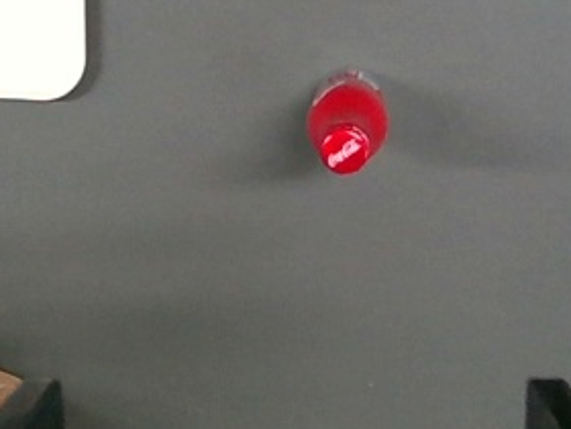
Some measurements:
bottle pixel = (347, 125)
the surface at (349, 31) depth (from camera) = 582 millimeters
